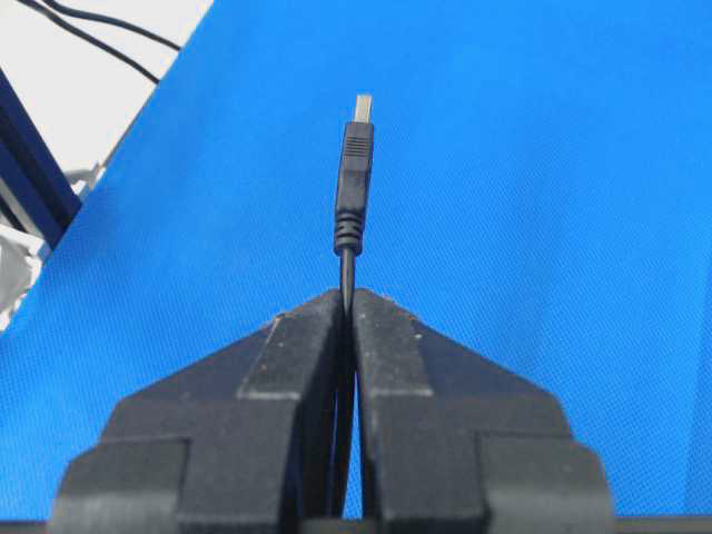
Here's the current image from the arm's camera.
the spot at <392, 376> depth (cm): 9
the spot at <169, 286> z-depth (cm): 25
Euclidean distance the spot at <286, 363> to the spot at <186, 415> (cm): 2
